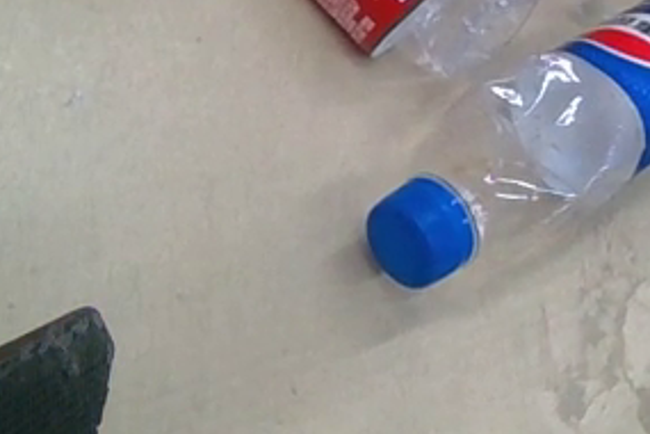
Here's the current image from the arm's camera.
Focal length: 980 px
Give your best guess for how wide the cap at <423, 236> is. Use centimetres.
Roughly 3.3 centimeters.
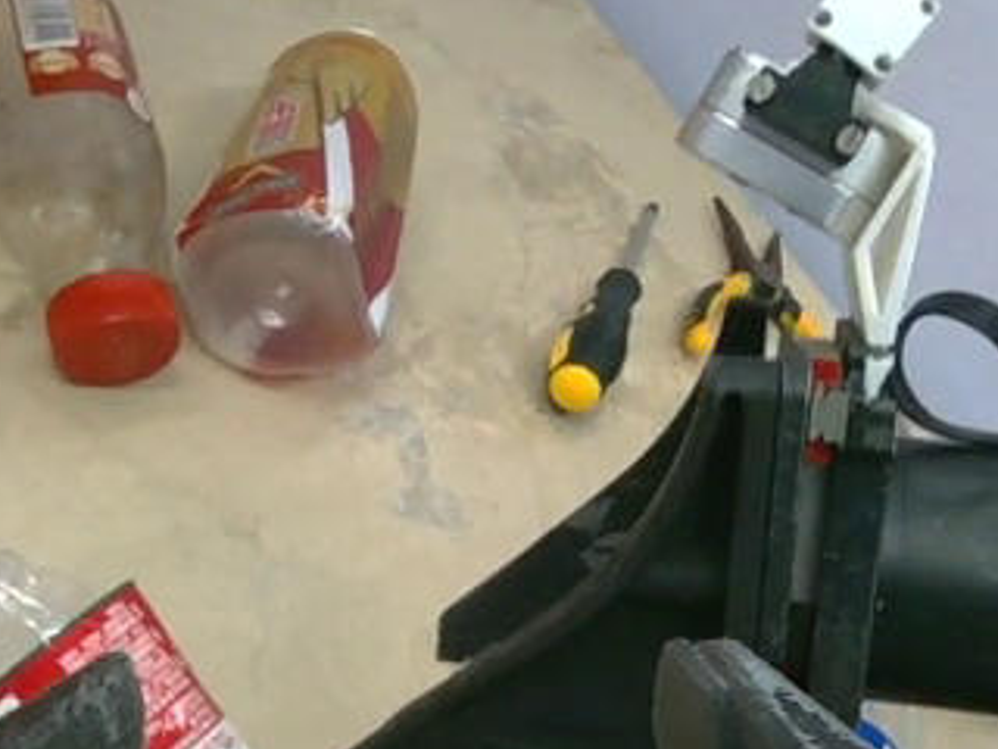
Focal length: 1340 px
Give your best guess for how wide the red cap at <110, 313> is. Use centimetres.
Roughly 4.0 centimeters.
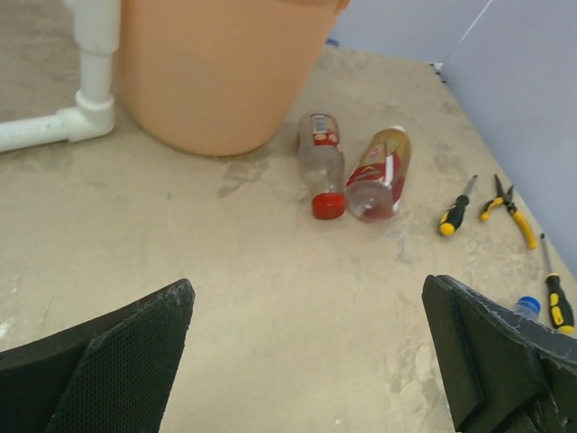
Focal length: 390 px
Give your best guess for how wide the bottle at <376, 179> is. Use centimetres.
Roughly 6.5 centimeters.
